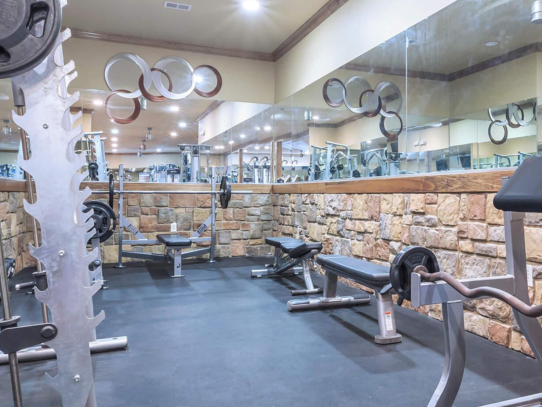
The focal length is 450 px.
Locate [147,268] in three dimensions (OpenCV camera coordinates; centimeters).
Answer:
(-138, 75, 535)

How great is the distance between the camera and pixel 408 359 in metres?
2.15

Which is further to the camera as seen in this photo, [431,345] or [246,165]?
[246,165]

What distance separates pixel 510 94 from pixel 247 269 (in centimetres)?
336

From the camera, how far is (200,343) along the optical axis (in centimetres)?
253

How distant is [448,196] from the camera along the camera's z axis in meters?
2.67

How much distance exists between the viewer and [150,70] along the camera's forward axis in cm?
610

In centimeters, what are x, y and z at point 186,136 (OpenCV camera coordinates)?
(-154, -125, 874)

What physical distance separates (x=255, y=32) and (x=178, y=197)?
7.50 feet

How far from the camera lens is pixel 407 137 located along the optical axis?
129 inches

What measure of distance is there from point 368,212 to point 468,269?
124cm

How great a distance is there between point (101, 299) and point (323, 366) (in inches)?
89.0

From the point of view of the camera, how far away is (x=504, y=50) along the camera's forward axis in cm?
245

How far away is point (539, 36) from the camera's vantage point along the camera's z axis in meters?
2.18

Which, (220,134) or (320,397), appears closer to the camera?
(320,397)

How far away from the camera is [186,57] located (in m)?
6.24

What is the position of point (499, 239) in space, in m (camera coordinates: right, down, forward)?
(1.22, 0.19, 2.27)

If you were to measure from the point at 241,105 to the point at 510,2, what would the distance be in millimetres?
4537

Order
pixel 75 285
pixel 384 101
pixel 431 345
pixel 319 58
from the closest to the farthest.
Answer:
pixel 75 285 → pixel 431 345 → pixel 384 101 → pixel 319 58

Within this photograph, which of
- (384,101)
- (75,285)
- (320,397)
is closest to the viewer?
(75,285)

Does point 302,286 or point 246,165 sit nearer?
point 302,286

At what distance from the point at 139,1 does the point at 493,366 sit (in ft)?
15.7

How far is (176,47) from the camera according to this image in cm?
619
